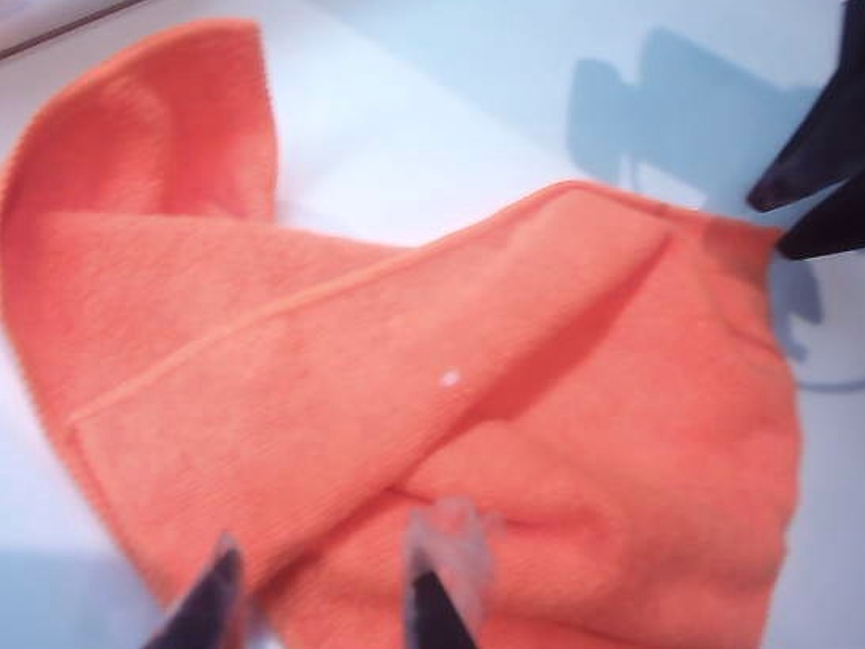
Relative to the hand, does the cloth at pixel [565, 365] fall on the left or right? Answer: Right.
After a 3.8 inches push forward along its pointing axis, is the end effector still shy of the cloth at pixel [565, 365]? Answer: Yep.
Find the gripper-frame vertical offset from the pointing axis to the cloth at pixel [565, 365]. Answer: Down by 2.5 inches.
